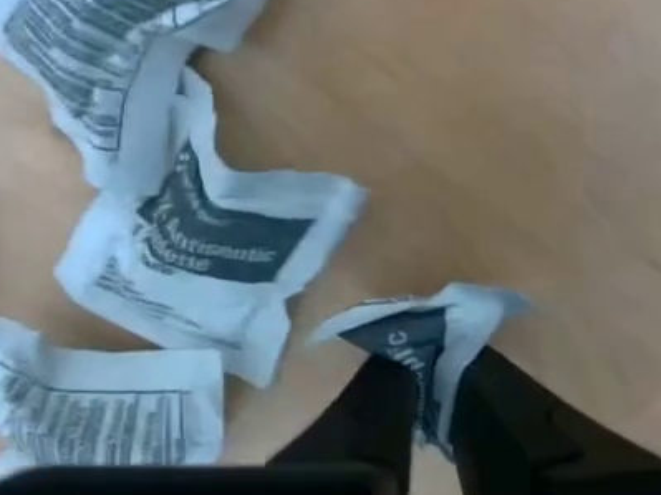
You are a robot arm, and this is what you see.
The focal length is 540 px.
Range to the spot at pixel column 537, row 277? Use mm. A rough figure will do. Number only.
95
What's the depth to the spot at pixel column 17, row 370? Use mm. A rough figure will do. Number only.
114
Give me the range from the camera to the spot at pixel column 10, row 30. Use mm. A rough figure will do. Number only.
96
Camera distance of the spot at pixel column 70, row 254? Use mm. A rough figure will do. Number only.
112
How much distance separates the camera from the spot at pixel column 45, row 86? Use mm. A rough figure will do. Number only.
98
